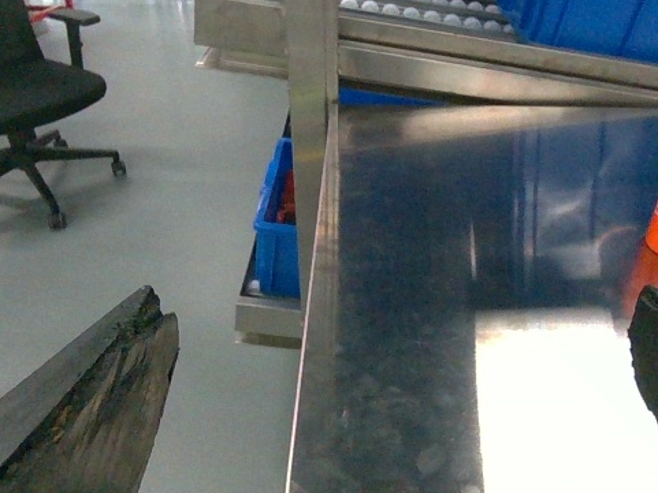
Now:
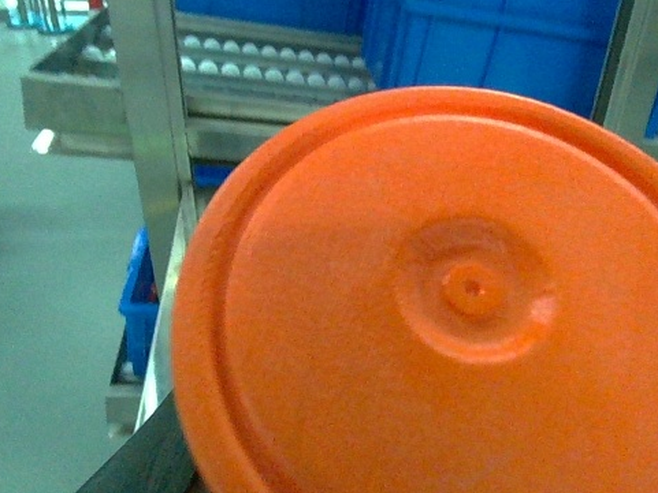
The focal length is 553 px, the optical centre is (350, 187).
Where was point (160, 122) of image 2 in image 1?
[316, 39]
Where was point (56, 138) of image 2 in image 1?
[217, 57]
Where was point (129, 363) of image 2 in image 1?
[255, 280]
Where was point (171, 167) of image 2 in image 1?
[321, 83]
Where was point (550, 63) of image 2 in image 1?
out of view
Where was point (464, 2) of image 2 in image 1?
out of view
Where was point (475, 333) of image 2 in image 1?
out of view
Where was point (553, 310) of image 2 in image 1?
out of view
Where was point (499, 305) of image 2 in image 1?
out of view
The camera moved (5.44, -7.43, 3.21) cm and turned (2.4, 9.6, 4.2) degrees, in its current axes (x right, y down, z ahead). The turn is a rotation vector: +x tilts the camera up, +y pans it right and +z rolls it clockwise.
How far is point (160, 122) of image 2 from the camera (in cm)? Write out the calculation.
Match in image 1: (316, 39)
Lens distortion: small
Without the rotation = (316, 39) rotated by (-2.4, -9.6, -4.2) degrees = (212, 66)
Disparity in y = 66 - 122 = -56 px
Pixels from centre = 66 - 187 = -121 px
Depth = (focal length × move down - pixels from centre × move ahead) / disparity = (553 × (-7.43) - (-121) × 3.21) / (-56) = (-4108.79 - (-388.41)) / (-56) = -3720.38 / (-56) = 66.4 cm
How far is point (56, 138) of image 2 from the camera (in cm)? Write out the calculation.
Match in image 1: (217, 57)
Lens distortion: small
Without the rotation = (217, 57) rotated by (-2.4, -9.6, -4.2) degrees = (107, 88)
Disparity in x = 107 - 56 = 51 px
Pixels from centre = 107 - 350 = -243 px
Depth = (focal length × move right - pixels from centre × move ahead) / disparity = (553 × 5.44 - (-243) × 3.21) / 51 = (3008.32 - (-780.03)) / 51 = 3788.35 / 51 = 74.3 cm
